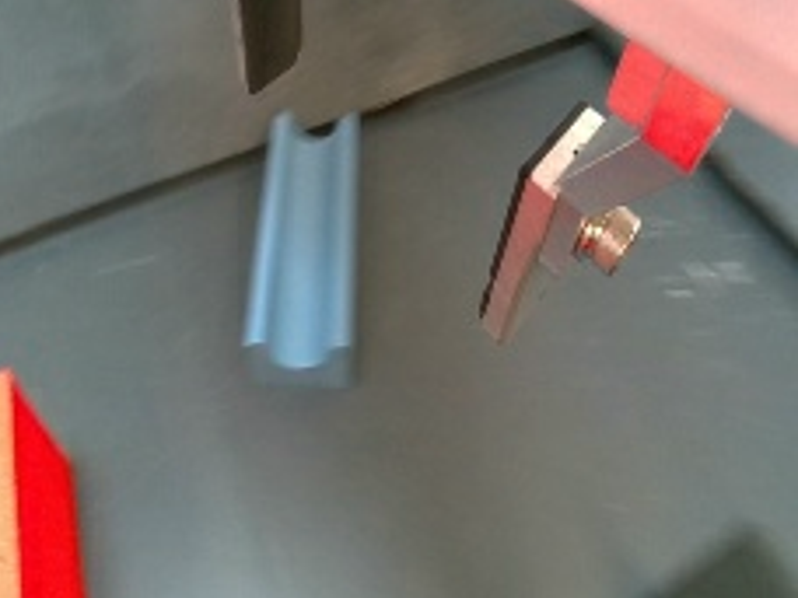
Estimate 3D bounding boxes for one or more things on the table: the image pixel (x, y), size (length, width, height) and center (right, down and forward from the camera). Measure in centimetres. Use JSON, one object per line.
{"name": "blue grooved block", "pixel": [302, 295], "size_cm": [10.0, 4.1, 2.3], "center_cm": [-3.9, -2.2, 23.8]}

